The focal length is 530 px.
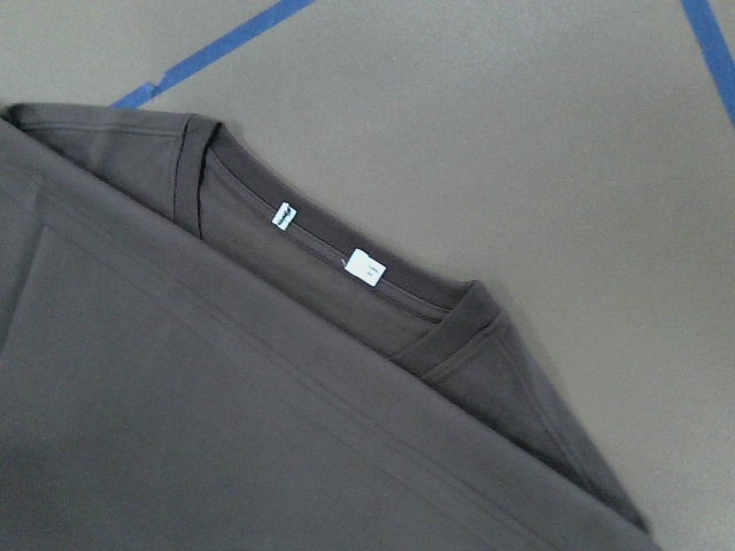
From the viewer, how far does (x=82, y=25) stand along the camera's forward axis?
321 mm

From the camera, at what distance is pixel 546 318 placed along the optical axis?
10.30 inches

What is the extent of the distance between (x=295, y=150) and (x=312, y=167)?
1.3cm

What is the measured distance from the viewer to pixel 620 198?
0.816 ft

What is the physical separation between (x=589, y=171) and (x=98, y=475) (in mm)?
341

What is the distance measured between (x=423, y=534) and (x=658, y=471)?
0.120 metres

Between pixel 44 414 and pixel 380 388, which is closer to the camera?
pixel 380 388

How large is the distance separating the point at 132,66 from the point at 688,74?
0.965 feet

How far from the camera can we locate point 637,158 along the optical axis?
24.5cm

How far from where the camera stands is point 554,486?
0.857 ft

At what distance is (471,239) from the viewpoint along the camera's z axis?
0.882 ft

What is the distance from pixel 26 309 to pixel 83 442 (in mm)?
95

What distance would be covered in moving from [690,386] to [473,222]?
4.98 inches

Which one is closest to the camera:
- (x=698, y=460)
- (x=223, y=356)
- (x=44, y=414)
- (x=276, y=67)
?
(x=698, y=460)

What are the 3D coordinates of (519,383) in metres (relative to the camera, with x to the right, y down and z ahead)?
(0.076, 0.055, 0.267)

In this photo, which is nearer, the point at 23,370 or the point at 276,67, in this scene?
the point at 276,67

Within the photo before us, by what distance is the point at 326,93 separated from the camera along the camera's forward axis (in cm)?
28.3

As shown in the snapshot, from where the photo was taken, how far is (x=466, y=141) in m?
0.266

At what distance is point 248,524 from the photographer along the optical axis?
0.308 m

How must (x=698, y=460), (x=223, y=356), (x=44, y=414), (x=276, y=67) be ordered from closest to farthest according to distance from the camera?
(x=698, y=460), (x=276, y=67), (x=223, y=356), (x=44, y=414)

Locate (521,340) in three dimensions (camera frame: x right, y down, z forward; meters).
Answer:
(0.076, 0.033, 0.265)

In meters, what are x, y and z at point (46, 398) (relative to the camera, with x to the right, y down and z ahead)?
(-0.212, 0.082, 0.348)

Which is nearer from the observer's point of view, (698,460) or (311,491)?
(698,460)
